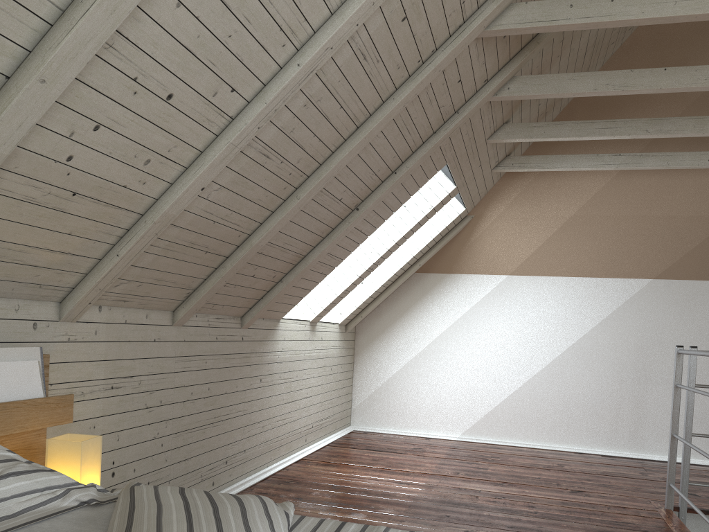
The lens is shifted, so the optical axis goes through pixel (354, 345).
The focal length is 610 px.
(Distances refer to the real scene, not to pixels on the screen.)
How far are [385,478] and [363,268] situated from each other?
4.22ft

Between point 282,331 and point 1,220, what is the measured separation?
6.99 ft

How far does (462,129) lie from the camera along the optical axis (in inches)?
114

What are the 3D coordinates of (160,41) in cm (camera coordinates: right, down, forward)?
(-40, -63, 126)

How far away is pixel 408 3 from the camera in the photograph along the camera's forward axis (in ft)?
5.73

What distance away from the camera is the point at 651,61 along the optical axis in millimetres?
3567

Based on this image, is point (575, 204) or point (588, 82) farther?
point (575, 204)

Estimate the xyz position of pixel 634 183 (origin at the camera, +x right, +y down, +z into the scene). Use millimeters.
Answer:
(1842, -1065, 4005)

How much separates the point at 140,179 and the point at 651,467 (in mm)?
3771

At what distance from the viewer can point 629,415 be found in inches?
174

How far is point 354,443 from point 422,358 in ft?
3.05

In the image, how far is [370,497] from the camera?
118 inches

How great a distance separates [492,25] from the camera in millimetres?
2103

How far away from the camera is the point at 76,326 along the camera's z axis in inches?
73.1

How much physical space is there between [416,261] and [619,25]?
2580mm

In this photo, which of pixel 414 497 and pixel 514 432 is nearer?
pixel 414 497

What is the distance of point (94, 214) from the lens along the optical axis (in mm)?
1564

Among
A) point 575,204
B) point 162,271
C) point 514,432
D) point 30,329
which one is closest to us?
point 30,329

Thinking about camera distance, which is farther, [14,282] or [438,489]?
[438,489]

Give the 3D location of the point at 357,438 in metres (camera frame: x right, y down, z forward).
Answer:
(0.02, 0.70, 4.59)

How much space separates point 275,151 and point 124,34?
0.76m

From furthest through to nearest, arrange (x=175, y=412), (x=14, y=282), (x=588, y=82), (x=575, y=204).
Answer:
1. (x=575, y=204)
2. (x=588, y=82)
3. (x=175, y=412)
4. (x=14, y=282)

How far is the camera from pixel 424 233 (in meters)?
4.32
